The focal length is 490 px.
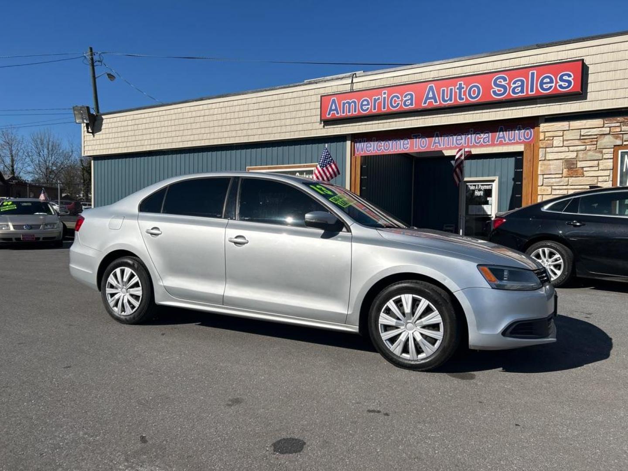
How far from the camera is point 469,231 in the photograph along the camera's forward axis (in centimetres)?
1489

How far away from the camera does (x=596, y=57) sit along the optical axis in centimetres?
955

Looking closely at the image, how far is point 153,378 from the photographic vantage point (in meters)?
3.58

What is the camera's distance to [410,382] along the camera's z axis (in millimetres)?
3566

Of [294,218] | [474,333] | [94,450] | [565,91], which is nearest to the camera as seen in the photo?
[94,450]

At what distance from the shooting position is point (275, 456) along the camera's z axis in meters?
2.54

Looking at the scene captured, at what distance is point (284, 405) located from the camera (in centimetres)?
315

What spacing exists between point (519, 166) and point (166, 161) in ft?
36.4

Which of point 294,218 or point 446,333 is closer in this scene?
point 446,333

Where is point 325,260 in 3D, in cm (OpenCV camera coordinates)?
(10, 20, 405)

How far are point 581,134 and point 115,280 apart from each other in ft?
30.5

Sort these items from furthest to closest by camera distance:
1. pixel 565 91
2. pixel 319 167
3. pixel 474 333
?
pixel 319 167 → pixel 565 91 → pixel 474 333

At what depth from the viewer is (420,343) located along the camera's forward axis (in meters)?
3.74

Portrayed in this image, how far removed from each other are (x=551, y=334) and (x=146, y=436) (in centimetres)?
302

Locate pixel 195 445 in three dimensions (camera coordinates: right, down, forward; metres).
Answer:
(-0.64, 1.13, 2.63)

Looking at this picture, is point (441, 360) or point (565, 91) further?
point (565, 91)

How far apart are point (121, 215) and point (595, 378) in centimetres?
458

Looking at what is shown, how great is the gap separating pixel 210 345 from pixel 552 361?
9.65 ft

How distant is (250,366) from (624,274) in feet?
18.3

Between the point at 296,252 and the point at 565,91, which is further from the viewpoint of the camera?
the point at 565,91

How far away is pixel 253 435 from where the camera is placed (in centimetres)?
276

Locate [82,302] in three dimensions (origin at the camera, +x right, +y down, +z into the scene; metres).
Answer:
(-2.87, 0.84, 6.08)

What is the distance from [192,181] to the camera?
5.00m
